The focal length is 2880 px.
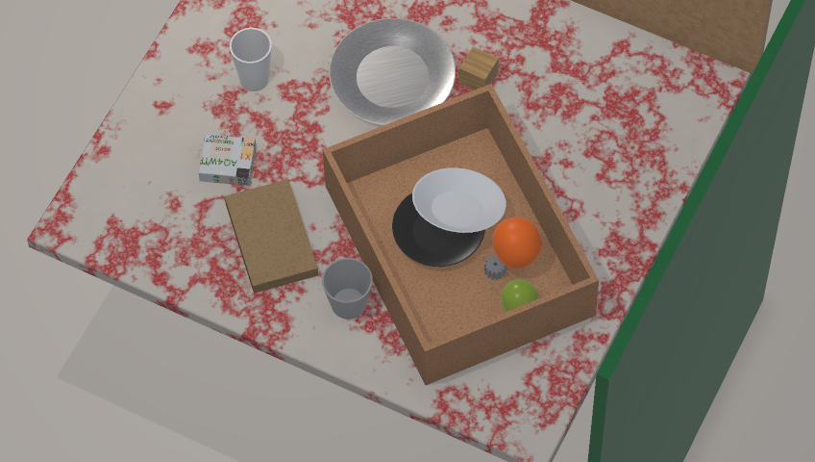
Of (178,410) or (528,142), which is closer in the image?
(528,142)

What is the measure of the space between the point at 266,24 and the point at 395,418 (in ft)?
2.905

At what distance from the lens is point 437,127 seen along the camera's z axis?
15.474 feet

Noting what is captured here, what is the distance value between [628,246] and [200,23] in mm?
836

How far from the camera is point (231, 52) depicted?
4.746 m

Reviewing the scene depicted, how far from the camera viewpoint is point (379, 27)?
4872 millimetres

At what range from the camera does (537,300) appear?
14.757 ft

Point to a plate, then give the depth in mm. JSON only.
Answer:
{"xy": [458, 200], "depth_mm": 4684}

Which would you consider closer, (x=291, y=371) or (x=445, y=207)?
(x=445, y=207)

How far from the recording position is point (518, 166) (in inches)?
184.57

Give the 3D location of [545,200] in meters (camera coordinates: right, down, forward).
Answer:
(0.221, -0.048, 4.603)

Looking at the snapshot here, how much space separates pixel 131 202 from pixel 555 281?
0.711 metres

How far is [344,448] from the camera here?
536.4 cm

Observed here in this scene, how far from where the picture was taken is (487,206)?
15.342ft

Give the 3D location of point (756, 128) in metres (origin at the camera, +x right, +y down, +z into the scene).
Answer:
(0.543, -0.159, 4.472)

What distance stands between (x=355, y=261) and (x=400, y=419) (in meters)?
0.866

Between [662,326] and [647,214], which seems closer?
[662,326]

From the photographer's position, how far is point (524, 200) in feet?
15.486
